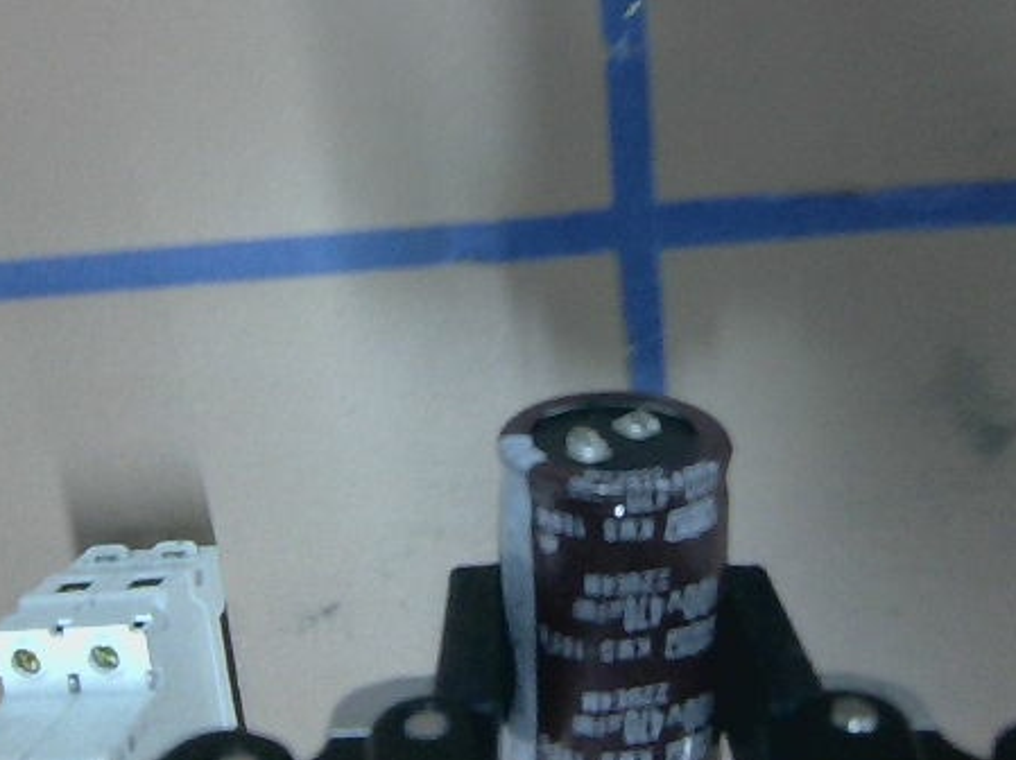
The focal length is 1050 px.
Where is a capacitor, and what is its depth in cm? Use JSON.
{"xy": [612, 532], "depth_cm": 12.7}
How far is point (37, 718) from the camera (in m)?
0.217
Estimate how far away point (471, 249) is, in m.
0.242
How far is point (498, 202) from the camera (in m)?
0.239
